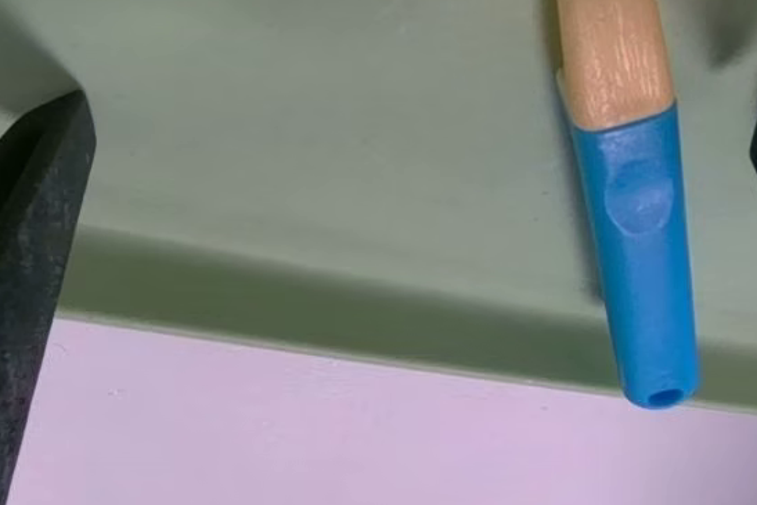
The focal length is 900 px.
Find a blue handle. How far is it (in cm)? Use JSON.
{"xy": [631, 161], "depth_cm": 11.9}
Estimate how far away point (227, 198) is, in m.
0.134
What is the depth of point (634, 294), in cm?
13.6
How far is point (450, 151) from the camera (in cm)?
13.2
